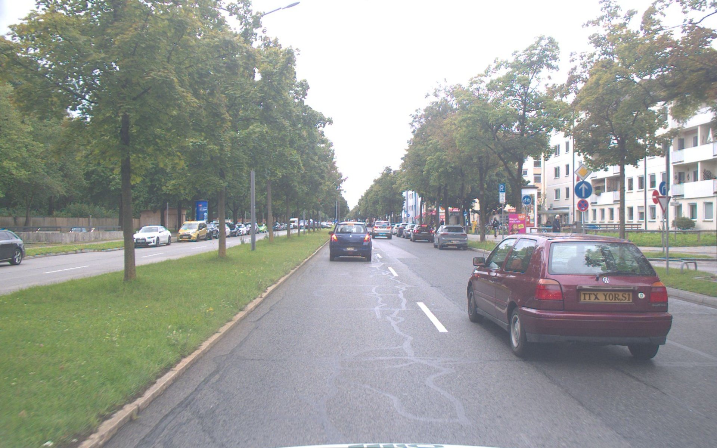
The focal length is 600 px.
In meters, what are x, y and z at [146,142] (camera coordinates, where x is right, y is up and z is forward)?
(-4.30, 1.47, 11.90)

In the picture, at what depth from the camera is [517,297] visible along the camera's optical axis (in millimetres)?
7007

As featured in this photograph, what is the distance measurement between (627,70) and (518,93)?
16.3 metres

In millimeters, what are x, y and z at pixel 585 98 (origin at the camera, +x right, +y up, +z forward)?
(5824, 3068, 15901)

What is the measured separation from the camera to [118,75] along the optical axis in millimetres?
9415

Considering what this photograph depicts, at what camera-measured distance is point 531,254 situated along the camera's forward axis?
7180mm

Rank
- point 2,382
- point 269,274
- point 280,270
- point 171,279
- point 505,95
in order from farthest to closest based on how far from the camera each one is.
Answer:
1. point 505,95
2. point 280,270
3. point 269,274
4. point 171,279
5. point 2,382

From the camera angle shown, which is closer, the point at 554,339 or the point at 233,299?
the point at 554,339

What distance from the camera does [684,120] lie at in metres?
18.4

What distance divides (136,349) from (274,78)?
12766 mm

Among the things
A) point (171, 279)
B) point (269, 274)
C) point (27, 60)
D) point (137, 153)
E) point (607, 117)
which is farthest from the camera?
point (607, 117)

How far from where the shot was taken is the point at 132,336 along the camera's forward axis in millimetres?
6776

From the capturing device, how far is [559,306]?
6069mm

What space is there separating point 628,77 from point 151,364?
44.4 feet

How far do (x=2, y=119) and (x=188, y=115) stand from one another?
4484 cm

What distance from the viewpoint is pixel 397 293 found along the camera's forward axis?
13.0 metres

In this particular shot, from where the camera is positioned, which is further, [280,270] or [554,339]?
[280,270]

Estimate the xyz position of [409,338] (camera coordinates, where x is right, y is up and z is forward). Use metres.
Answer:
(0.59, -1.47, 7.88)

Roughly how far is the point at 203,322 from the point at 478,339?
11.6 ft

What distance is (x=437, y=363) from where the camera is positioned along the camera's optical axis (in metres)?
6.52

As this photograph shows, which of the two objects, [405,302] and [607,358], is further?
[405,302]

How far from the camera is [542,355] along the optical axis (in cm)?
638

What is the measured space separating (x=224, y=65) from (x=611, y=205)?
6481 cm
